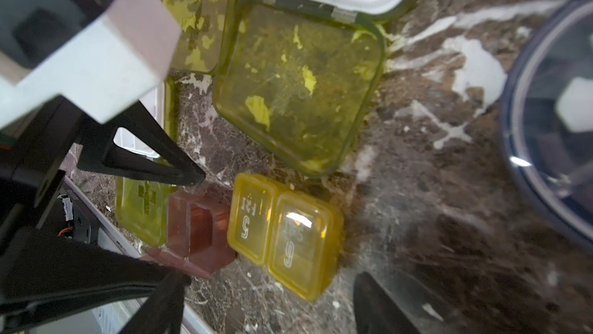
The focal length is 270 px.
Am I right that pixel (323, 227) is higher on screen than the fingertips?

yes

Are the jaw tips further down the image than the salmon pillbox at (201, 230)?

yes

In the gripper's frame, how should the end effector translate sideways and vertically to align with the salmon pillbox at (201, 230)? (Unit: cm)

4.5 to the left / 4.8 down

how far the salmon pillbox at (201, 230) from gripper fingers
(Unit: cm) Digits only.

9.8

